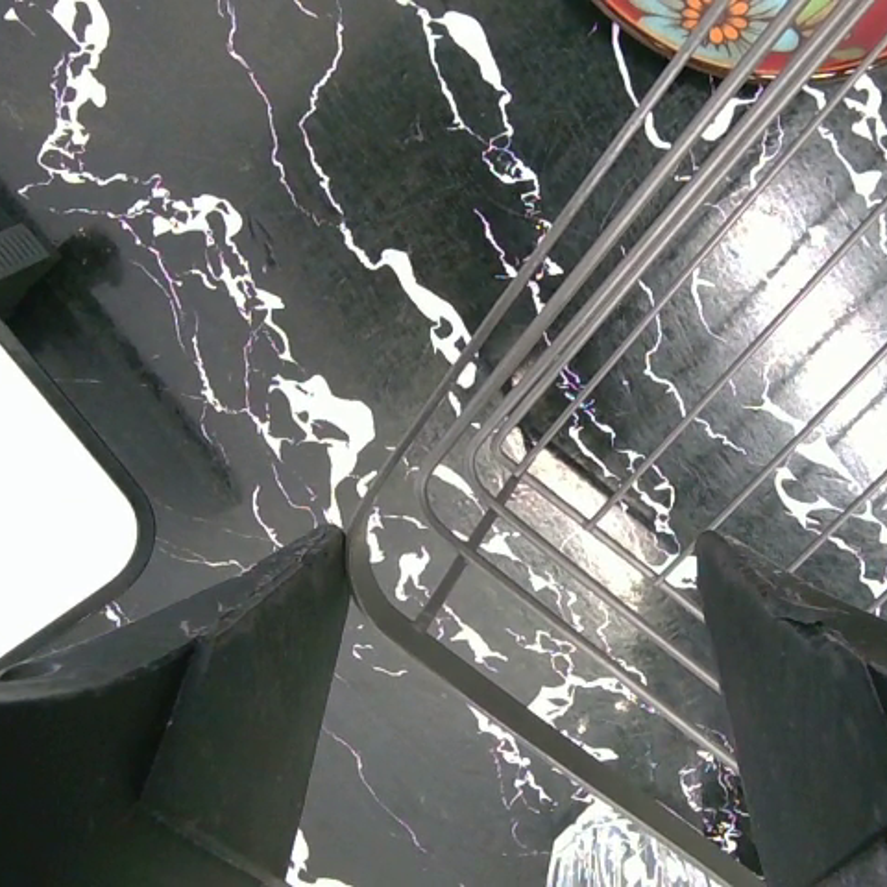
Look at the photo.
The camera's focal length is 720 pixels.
Operator: Looking down from my wrist, is the red dish at x=732, y=36 off to my left?
Robot: No
Operator: Looking down from my wrist, is the dish rack at x=486, y=453 off to my left?
Robot: Yes
Operator: tcp to the red dish at x=732, y=36 along the approach axis, how far
No need to be exact. Spell it out.
Robot: One hundred thirty-six millimetres
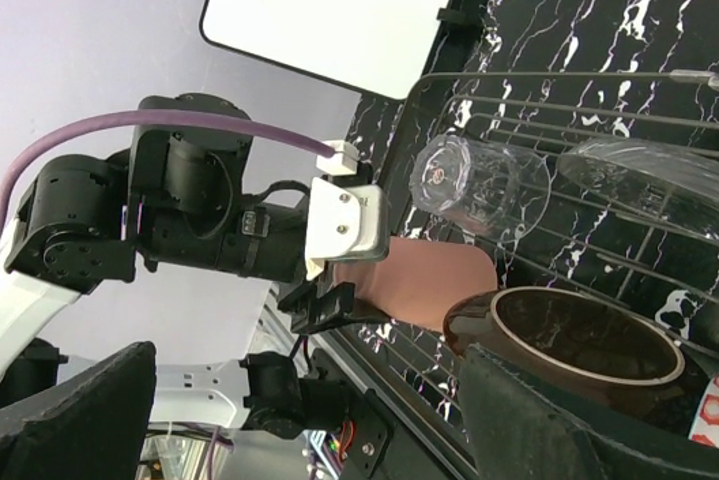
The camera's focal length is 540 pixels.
Operator: Looking down from my wrist, is the dish rack at x=591, y=246 off to my left?
Robot: No
Operator: tcp to the dish rack at x=591, y=246 along the approach axis, how far
No need to be exact. Spell it out.
Robot: Two hundred ten millimetres
